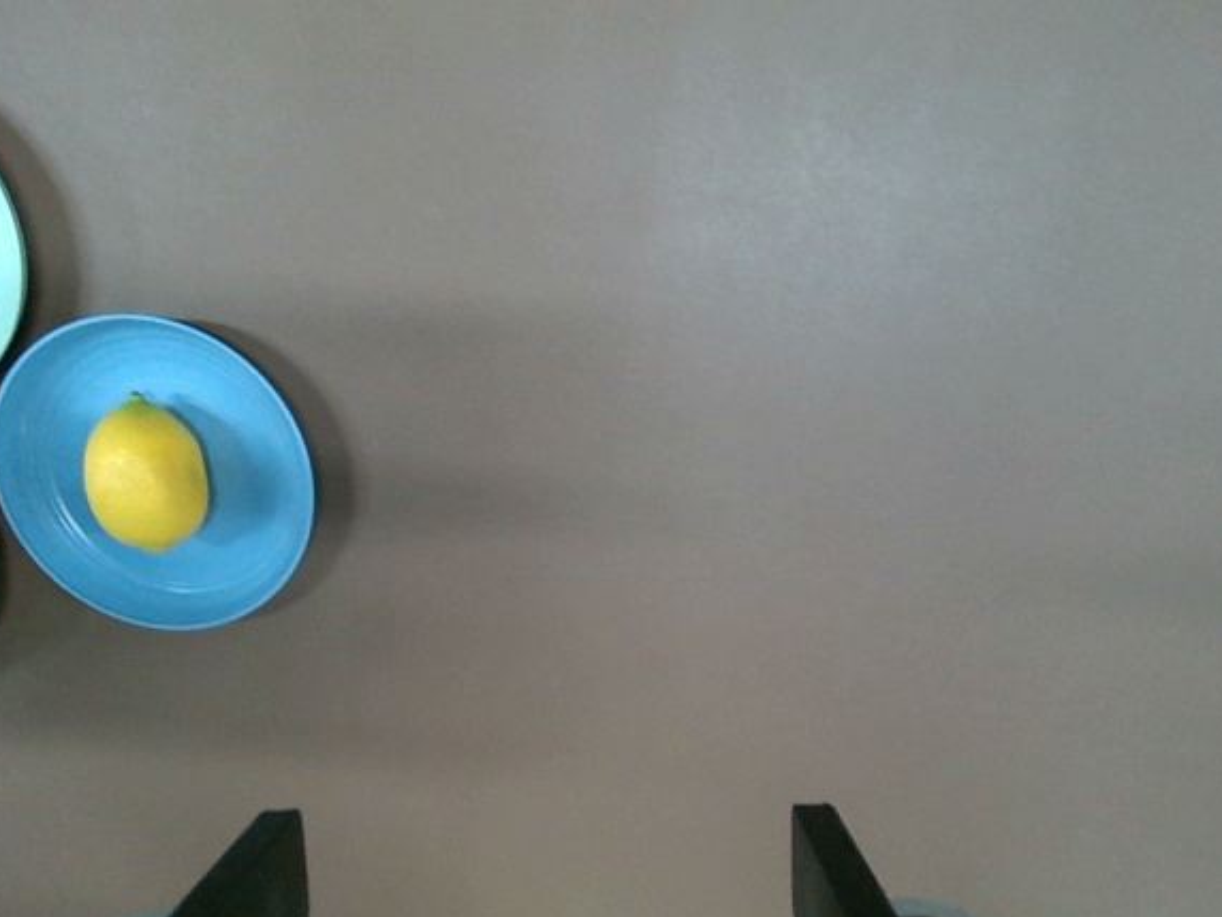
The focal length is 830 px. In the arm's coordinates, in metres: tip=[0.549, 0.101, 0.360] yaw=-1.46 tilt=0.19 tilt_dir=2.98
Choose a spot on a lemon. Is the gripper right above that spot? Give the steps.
Lemon: at (144, 477)
Spot straight below the gripper: (611, 443)
Gap right in the picture ≈ -0.257 m
Gap up in the picture ≈ -0.006 m
Picture right, in the arm's axes = (cos(yaw), sin(yaw)) = (cos(-1.46), sin(-1.46)) = (0.111, -0.994)
Picture up, in the arm's axes = (-sin(yaw), cos(yaw)) = (0.994, 0.111)
Move = gap right × picture right + gap up × picture up = -0.257 × (0.111, -0.994) + (-0.006) × (0.994, 0.111) = (-0.034, 0.255) m
New position = tip + move = (0.549, 0.101) + (-0.034, 0.255) = (0.515, 0.356) m
Length of the move = √((-0.034)² + 0.255²) = 0.257 m
Lined up (within 0.02 m)? 0.257 ≥ 0.02, so no
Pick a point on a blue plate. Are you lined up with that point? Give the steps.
Blue plate: at (261, 516)
Spot straight below the gripper: (611, 443)
Gap right in the picture ≈ -0.219 m
Gap up in the picture ≈ -0.044 m
Picture right, in the arm's axes = (cos(yaw), sin(yaw)) = (cos(-1.46), sin(-1.46)) = (0.111, -0.994)
Picture up, in the arm's axes = (-sin(yaw), cos(yaw)) = (0.994, 0.111)
Move = gap right × picture right + gap up × picture up = -0.219 × (0.111, -0.994) + (-0.044) × (0.994, 0.111) = (-0.068, 0.213) m
New position = tip + move = (0.549, 0.101) + (-0.068, 0.213) = (0.481, 0.314) m
Length of the move = √((-0.068)² + 0.213²) = 0.224 m
Lined up (within 0.02 m)? 0.224 ≥ 0.02, so no
